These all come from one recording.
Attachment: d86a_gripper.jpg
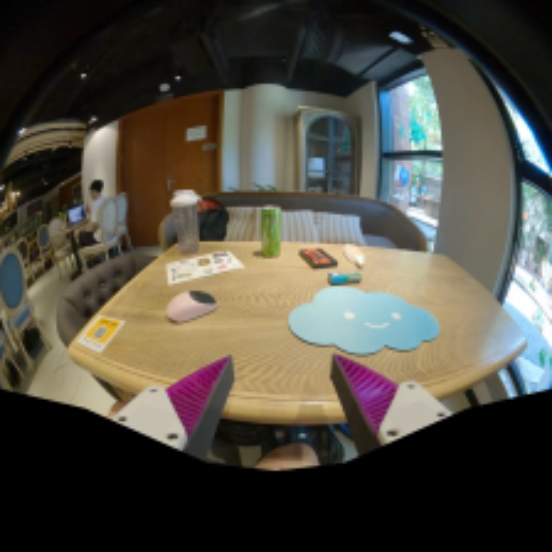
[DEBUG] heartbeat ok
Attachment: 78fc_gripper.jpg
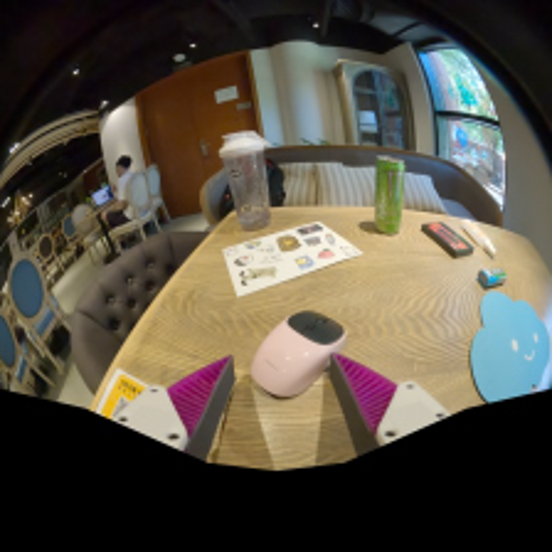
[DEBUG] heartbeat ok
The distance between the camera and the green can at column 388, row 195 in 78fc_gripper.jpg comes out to 344 millimetres.
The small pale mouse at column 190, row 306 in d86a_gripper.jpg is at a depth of 385 millimetres.
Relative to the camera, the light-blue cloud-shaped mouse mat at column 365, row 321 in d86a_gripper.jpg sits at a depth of 373 millimetres.
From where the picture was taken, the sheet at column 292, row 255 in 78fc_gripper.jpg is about 372 millimetres away.
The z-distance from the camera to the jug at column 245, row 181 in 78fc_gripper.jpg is 404 millimetres.
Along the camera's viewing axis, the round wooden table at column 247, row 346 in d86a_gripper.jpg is 327 millimetres out.
